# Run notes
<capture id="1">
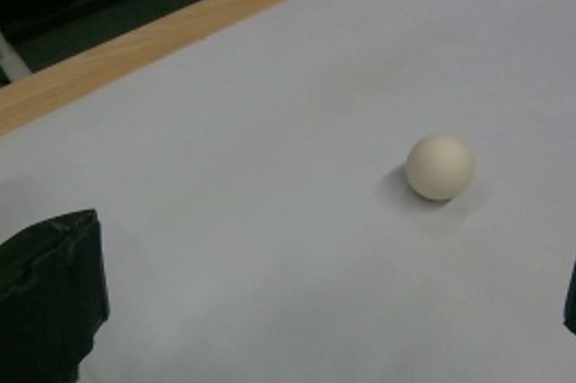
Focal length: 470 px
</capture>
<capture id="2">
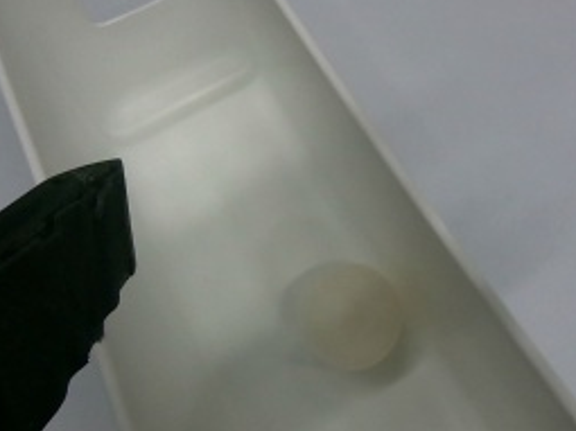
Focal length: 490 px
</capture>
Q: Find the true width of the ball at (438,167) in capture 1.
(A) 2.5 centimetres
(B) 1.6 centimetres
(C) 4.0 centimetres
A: (C) 4.0 centimetres
